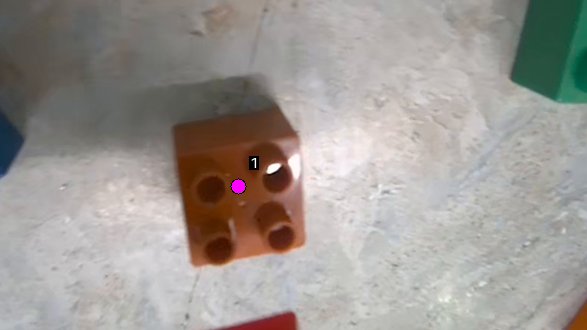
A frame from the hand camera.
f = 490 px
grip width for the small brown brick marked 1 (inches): 1.2
